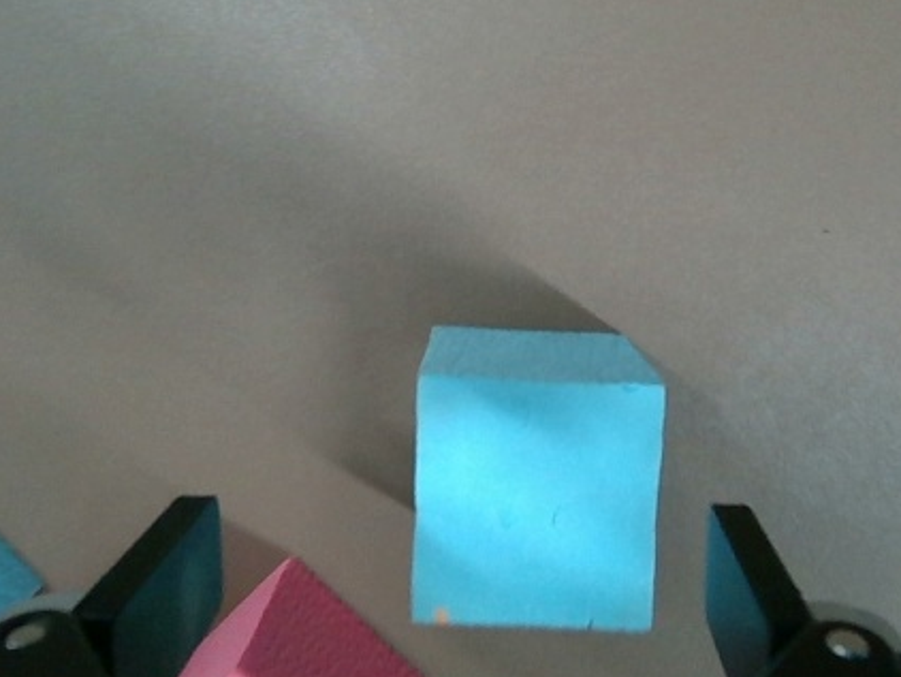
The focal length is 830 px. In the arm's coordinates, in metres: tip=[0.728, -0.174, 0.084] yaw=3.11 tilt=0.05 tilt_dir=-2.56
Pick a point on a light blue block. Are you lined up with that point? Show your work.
Light blue block: at (536, 421)
Where the gripper would land: (468, 489)
Gap right in the picture: about 0.016 m
Gap up in the picture: about 0.017 m
Picture right, in the arm's axes = (cos(yaw), sin(yaw)) = (cos(3.11), sin(3.11)) = (-1.000, 0.032)
Picture up, in the arm's axes = (-sin(yaw), cos(yaw)) = (-0.032, -1.000)
Move = gap right * picture right + gap up * picture up = 0.016 * (-1.000, 0.032) + 0.017 * (-0.032, -1.000) = (-0.017, -0.016) m
Target = tip + move = (0.728, -0.174) + (-0.017, -0.016) = (0.711, -0.190) m
Distance to move = sqrt((-0.017)^2 + (-0.016)^2) = 0.023 m
Lined up (within 0.02 m)? 0.023 >= 0.02, so no
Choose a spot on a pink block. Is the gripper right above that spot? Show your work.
Pink block: at (293, 663)
Where the gripper would land: (468, 489)
Gap right in the picture: about -0.048 m
Gap up in the picture: about -0.054 m
Picture right, in the arm's axes = (cos(yaw), sin(yaw)) = (cos(3.11), sin(3.11)) = (-1.000, 0.032)
Picture up, in the arm's axes = (-sin(yaw), cos(yaw)) = (-0.032, -1.000)
Move = gap right * picture right + gap up * picture up = -0.048 * (-1.000, 0.032) + (-0.054) * (-0.032, -1.000) = (0.050, 0.052) m
Target = tip + move = (0.728, -0.174) + (0.050, 0.052) = (0.778, -0.122) m
Distance to move = sqrt(0.050^2 + 0.052^2) = 0.072 m
Lined up (within 0.02 m)? 0.072 >= 0.02, so no
